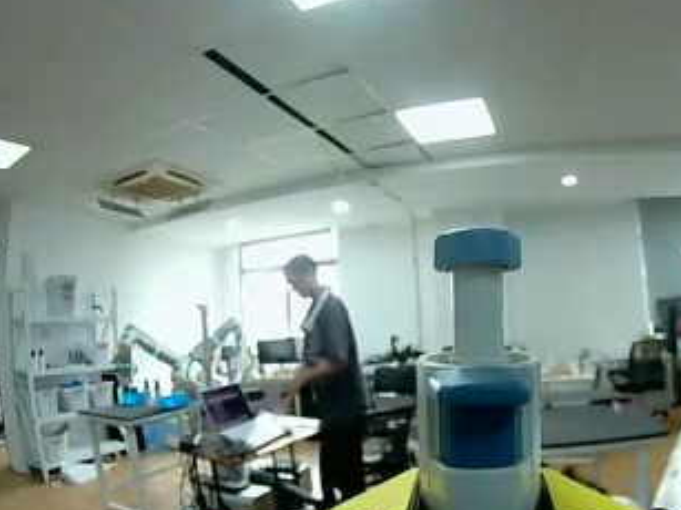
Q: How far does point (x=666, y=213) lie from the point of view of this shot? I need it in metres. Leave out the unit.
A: 4.405
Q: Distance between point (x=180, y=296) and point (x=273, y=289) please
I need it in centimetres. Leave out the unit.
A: 127.6
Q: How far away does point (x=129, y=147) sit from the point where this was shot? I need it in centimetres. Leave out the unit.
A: 329.8
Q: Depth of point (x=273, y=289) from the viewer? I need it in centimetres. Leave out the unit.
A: 631.7
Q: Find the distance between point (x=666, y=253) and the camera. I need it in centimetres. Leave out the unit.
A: 435.0
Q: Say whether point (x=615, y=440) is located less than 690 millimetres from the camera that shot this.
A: Nope.
